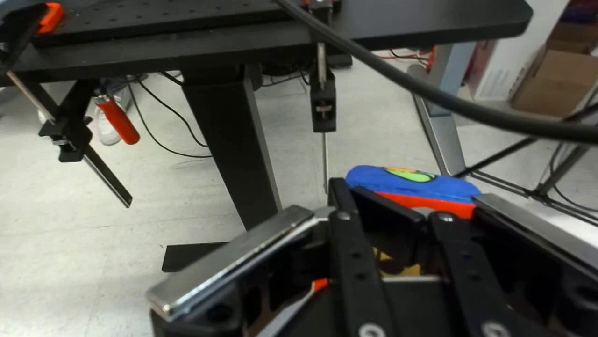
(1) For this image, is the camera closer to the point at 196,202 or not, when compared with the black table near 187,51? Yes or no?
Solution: No.
